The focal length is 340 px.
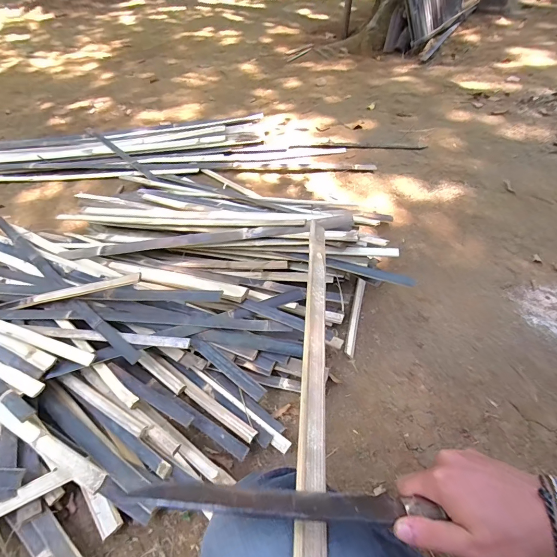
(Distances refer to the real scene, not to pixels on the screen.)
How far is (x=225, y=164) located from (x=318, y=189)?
456 millimetres

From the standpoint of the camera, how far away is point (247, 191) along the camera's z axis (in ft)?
4.633

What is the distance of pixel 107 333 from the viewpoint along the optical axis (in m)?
0.808

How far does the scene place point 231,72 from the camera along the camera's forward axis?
98.29 inches

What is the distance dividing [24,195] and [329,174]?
1386 millimetres

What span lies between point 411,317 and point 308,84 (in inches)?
76.85

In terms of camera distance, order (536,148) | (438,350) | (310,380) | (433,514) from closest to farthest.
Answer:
(433,514), (310,380), (438,350), (536,148)

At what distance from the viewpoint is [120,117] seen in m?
2.088

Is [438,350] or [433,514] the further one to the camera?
[438,350]

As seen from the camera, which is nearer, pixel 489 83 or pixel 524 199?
pixel 524 199

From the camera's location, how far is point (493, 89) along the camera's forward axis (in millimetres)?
1955

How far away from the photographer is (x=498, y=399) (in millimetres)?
791

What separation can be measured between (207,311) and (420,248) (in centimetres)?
71.3

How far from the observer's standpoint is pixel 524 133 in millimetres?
1576

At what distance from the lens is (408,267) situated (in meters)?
1.070

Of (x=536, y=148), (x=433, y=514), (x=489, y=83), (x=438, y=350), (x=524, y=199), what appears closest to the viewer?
(x=433, y=514)

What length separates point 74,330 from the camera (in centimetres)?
84.3

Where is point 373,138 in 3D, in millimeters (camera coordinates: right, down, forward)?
(463, -678, 1658)

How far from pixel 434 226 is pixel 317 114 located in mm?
1116

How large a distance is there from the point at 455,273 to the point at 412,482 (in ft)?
2.917

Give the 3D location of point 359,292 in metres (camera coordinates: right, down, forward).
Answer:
(0.235, 0.040, 0.995)

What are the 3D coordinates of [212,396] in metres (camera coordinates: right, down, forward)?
(-0.152, 0.270, 0.778)

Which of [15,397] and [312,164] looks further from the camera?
[312,164]
